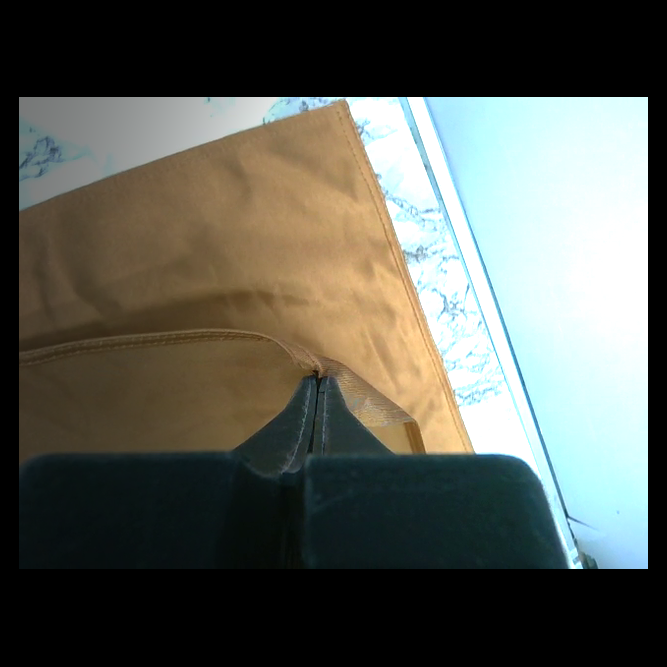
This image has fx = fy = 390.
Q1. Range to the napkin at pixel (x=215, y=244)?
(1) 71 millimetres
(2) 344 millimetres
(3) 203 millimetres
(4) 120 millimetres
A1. 3

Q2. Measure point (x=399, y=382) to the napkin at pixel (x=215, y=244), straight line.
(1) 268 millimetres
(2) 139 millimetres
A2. 2

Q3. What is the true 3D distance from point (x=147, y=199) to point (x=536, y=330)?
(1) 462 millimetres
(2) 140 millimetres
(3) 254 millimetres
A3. 3

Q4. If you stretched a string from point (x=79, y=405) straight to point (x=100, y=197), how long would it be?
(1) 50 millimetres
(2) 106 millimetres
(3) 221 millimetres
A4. 2

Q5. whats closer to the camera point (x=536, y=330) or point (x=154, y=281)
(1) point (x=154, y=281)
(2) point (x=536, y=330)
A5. 1

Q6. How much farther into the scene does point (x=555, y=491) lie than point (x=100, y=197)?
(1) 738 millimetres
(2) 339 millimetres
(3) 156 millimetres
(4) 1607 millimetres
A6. 3

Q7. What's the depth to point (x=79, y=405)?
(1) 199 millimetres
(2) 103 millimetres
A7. 1

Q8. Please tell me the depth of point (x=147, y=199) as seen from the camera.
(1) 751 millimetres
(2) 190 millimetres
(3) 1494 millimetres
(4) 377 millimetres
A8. 2

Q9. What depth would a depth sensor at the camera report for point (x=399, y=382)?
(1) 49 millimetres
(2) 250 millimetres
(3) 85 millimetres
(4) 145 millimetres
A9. 2

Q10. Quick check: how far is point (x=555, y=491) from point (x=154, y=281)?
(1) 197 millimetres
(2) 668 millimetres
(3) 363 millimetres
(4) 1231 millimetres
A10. 3

